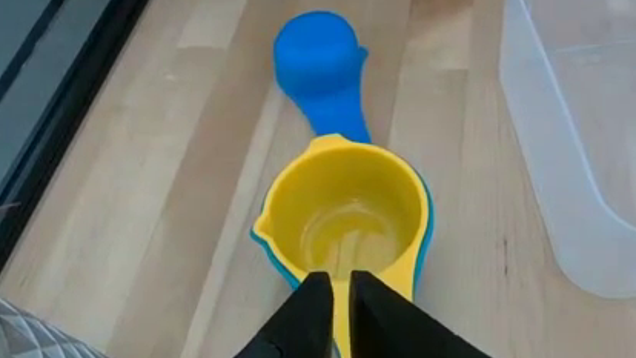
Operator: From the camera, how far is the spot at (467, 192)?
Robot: 30.6 centimeters
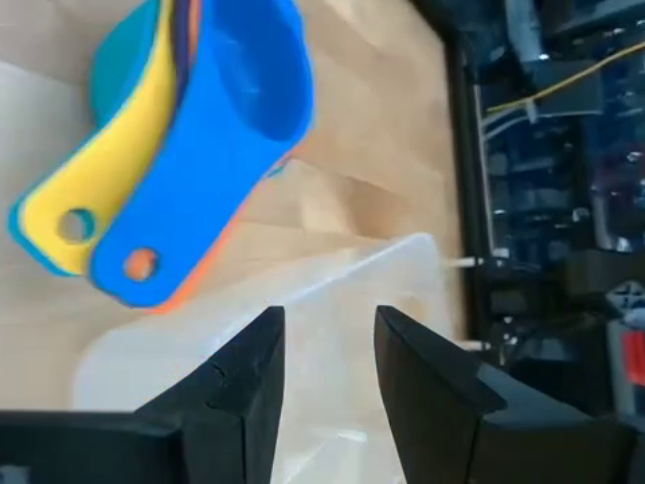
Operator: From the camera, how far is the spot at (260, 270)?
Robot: 26.0 centimeters
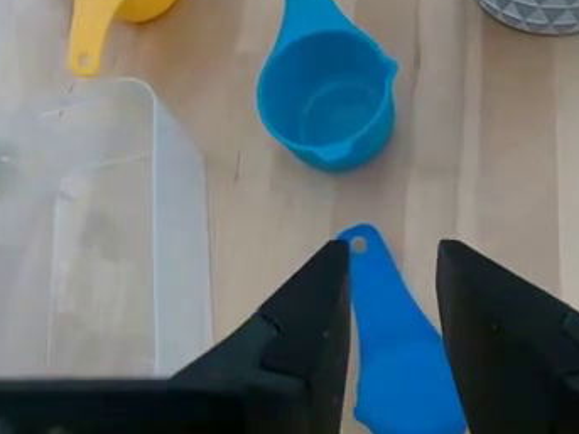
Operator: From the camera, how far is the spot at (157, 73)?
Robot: 44.3 centimeters
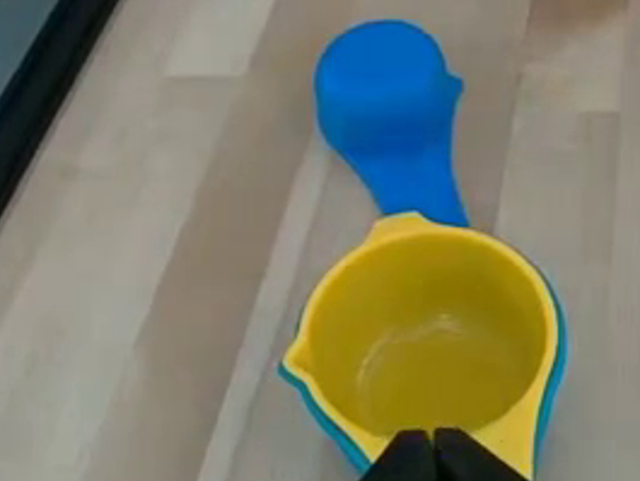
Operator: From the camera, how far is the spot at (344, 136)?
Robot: 36.4 centimeters
